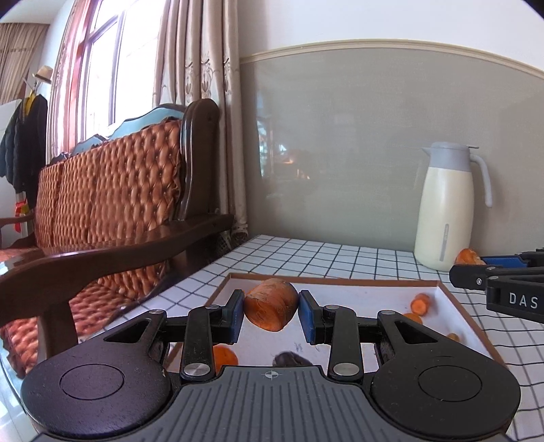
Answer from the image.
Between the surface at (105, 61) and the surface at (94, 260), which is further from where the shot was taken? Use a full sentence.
When the surface at (94, 260) and the surface at (105, 61) are compared by camera distance, the farther is the surface at (105, 61).
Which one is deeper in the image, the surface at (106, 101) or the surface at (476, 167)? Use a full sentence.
Given the surface at (476, 167) and the surface at (106, 101), the farther one from the lens is the surface at (106, 101).
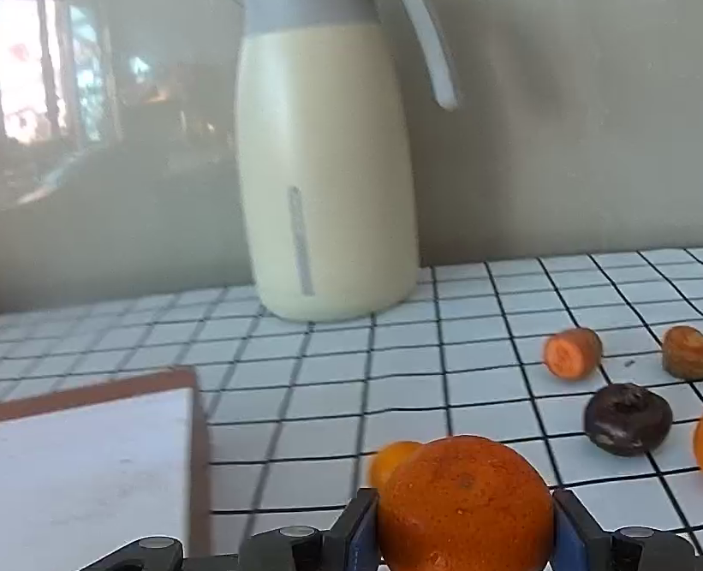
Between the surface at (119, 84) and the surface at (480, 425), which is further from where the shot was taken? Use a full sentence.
When the surface at (480, 425) and the surface at (119, 84) are compared by camera distance, the farther is the surface at (119, 84).
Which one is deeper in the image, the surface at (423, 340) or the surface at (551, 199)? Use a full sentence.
Given the surface at (551, 199) and the surface at (423, 340), the farther one from the lens is the surface at (551, 199).
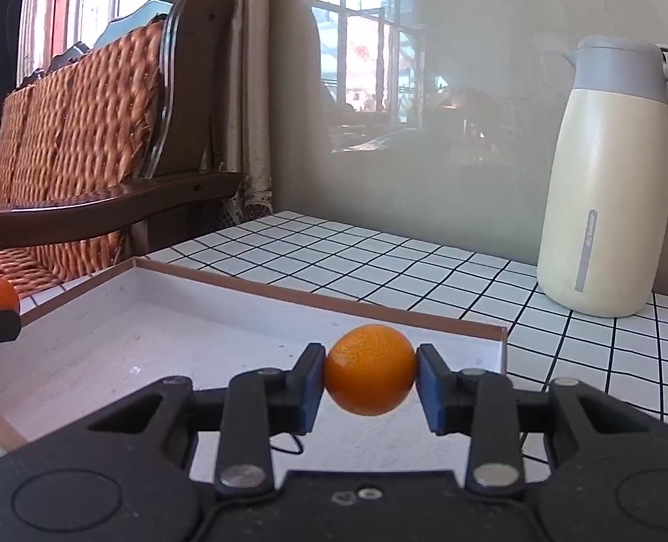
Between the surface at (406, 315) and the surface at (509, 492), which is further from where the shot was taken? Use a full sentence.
When the surface at (509, 492) and the surface at (406, 315) are compared by camera distance, the farther is the surface at (406, 315).
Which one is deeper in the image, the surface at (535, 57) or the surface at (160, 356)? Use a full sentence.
Given the surface at (160, 356) and the surface at (535, 57), the farther one from the lens is the surface at (535, 57).
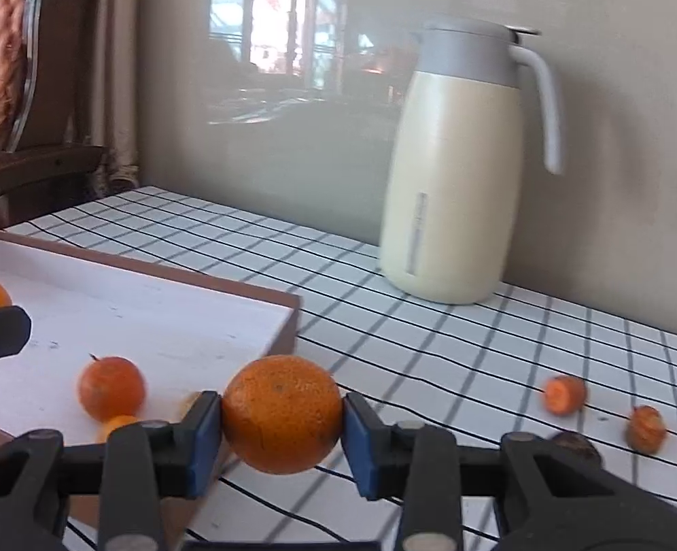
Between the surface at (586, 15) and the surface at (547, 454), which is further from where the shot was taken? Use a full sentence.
When the surface at (547, 454) and the surface at (586, 15) are compared by camera distance, the farther is the surface at (586, 15).
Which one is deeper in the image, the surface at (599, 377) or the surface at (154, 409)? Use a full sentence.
Given the surface at (154, 409) and the surface at (599, 377), the farther one from the lens is the surface at (599, 377).
